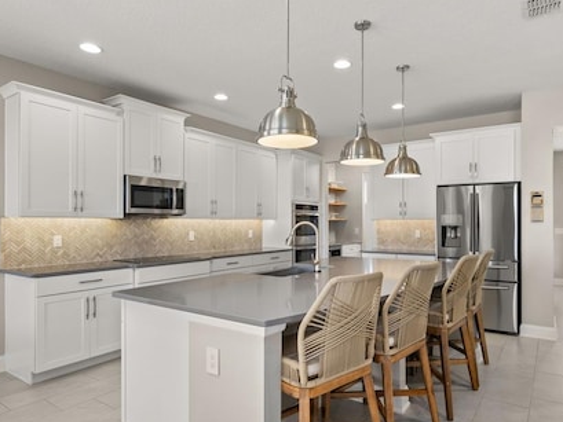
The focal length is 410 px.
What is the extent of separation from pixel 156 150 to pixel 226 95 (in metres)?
1.02

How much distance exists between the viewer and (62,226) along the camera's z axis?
13.4 feet

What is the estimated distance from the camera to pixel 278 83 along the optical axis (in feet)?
14.0

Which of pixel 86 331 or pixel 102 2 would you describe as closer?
pixel 102 2

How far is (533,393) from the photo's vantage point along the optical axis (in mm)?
2885

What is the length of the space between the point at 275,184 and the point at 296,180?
14.0 inches

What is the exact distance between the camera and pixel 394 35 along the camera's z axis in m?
3.14

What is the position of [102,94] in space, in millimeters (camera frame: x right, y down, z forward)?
(-1897, -1245, 4533)

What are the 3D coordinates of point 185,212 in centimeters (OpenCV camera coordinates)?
(-113, 2, 493)

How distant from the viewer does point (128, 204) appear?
426cm

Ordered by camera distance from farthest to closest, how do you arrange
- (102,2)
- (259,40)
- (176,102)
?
(176,102), (259,40), (102,2)

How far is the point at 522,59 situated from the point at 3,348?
5.26 m

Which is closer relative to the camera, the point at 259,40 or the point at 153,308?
the point at 153,308

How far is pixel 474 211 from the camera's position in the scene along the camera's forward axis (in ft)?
15.8

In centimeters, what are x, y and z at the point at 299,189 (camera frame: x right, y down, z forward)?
(30, -34, 645)

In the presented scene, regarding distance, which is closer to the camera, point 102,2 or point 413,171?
point 102,2

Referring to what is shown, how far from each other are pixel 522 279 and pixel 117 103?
4833mm

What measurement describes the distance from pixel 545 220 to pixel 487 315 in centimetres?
127

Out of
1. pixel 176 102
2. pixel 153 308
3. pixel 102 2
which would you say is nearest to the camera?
pixel 153 308

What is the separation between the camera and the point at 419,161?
5.62 metres

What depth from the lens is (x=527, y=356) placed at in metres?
3.71

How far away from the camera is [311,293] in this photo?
225 cm

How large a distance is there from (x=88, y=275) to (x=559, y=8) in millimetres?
4165
